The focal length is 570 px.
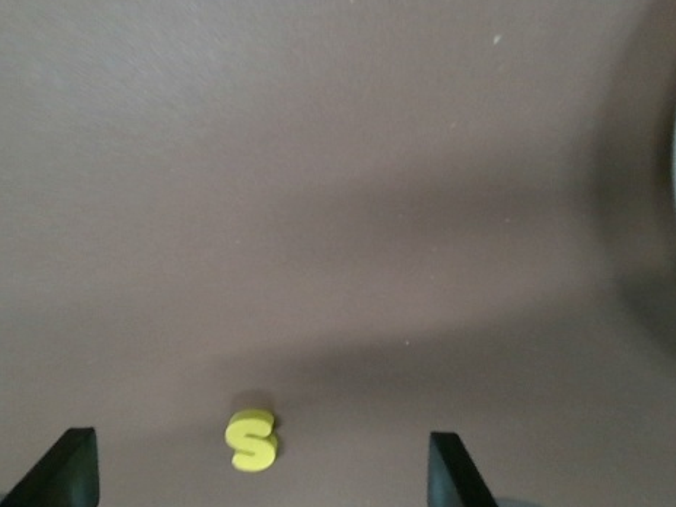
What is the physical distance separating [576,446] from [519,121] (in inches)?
5.30

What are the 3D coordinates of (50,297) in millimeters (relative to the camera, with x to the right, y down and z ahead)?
(-122, 19, 232)

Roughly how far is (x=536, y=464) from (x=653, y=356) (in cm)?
6.4

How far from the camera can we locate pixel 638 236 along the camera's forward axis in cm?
21.5

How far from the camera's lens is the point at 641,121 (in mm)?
204

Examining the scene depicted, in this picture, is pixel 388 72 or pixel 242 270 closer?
pixel 388 72

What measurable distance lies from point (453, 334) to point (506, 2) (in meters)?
0.124

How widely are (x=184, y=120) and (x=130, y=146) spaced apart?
0.024 meters

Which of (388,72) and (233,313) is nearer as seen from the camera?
(388,72)

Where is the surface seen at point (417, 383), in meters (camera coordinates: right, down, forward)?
(0.032, 0.053, 0.234)

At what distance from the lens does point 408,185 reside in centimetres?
21.4

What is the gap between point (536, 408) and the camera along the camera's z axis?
234mm

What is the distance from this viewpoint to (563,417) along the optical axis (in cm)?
23.5

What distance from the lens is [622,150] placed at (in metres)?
0.207

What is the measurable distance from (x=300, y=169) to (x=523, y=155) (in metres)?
0.082

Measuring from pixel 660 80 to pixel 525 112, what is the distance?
47 mm

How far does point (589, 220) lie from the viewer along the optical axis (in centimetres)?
21.4

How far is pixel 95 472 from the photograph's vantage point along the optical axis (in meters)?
0.148

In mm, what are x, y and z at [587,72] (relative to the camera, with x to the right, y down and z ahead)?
(88, -64, 201)

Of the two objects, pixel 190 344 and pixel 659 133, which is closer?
pixel 659 133

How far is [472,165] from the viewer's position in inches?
8.31
